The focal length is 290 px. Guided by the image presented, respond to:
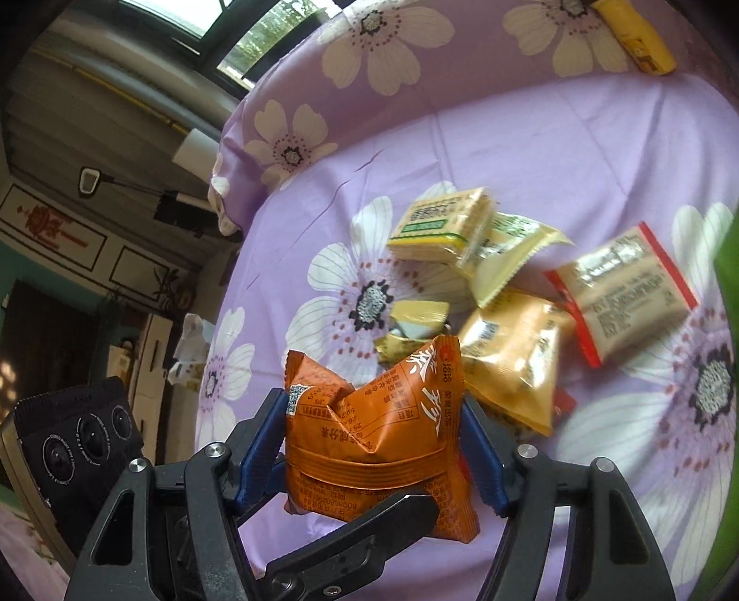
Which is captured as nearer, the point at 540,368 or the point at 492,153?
the point at 540,368

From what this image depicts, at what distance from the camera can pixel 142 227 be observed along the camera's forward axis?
1642mm

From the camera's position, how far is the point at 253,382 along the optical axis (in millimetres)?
336

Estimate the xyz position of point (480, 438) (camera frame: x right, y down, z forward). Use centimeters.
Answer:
(3.6, 4.4, 8.1)

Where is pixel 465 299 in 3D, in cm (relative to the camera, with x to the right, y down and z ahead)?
(7.3, -0.1, 21.0)

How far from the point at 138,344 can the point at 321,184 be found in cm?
208.5

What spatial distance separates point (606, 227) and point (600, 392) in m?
0.116

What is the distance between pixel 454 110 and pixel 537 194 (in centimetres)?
20.1

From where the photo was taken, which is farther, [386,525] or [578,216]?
[578,216]

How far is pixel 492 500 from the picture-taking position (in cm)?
6.3

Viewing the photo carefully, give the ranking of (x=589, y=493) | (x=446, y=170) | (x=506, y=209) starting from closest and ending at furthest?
(x=589, y=493) < (x=506, y=209) < (x=446, y=170)

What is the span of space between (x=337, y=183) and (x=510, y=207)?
0.811 feet

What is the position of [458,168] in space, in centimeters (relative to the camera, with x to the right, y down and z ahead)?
(9.1, -13.7, 26.7)

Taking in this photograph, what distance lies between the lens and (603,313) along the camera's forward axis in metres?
0.132

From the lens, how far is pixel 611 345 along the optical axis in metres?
0.124

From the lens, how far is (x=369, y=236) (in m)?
0.298

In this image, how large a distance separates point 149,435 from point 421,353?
2.204m

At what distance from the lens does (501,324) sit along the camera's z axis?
151mm

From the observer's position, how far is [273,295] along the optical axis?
37.9cm

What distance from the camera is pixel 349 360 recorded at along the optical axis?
257mm

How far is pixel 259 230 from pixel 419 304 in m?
0.416

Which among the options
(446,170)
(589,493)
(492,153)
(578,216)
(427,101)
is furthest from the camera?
(427,101)

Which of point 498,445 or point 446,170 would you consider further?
point 446,170
